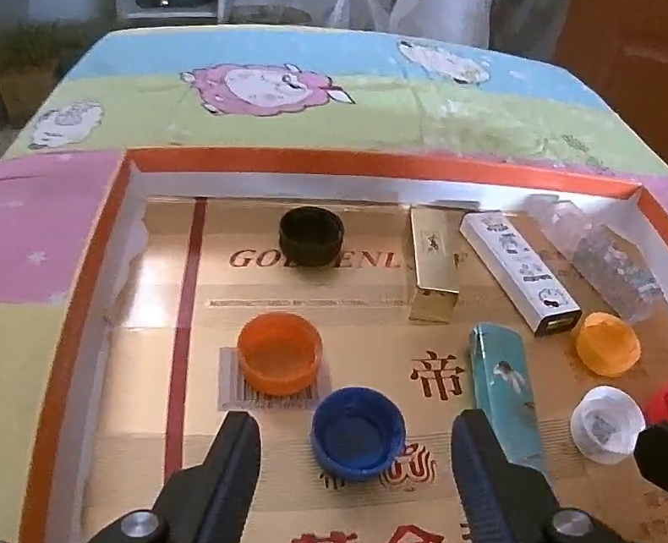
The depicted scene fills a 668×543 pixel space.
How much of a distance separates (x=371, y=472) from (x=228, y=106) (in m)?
0.283

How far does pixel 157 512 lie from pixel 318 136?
0.282m

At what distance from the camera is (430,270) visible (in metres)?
0.213

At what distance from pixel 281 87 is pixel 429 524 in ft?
1.092

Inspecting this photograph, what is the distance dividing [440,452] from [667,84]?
765 millimetres

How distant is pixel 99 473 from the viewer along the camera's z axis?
150 mm

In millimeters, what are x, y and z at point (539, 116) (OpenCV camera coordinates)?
(179, -138, 419)

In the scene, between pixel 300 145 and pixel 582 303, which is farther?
pixel 300 145

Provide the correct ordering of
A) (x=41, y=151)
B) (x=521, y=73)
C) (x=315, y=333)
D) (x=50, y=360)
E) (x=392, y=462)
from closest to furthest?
(x=50, y=360)
(x=392, y=462)
(x=315, y=333)
(x=41, y=151)
(x=521, y=73)

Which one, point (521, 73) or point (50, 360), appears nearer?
point (50, 360)

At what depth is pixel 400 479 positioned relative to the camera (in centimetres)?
16.3

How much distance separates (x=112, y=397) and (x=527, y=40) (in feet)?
5.146

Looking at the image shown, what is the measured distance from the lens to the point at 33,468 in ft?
0.393

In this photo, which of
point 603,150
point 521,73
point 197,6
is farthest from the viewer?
point 197,6

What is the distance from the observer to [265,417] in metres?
0.174

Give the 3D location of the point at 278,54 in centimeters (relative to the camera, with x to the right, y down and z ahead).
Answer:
(-5.2, -19.7, 44.3)

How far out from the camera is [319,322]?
0.688 feet

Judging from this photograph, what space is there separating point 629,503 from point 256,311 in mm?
168

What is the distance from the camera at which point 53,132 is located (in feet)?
1.009

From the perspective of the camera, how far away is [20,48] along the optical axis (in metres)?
1.492

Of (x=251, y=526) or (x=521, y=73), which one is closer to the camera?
(x=251, y=526)

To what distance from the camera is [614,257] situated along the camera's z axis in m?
0.237

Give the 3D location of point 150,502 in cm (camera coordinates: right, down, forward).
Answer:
(-5.9, 7.2, 14.6)
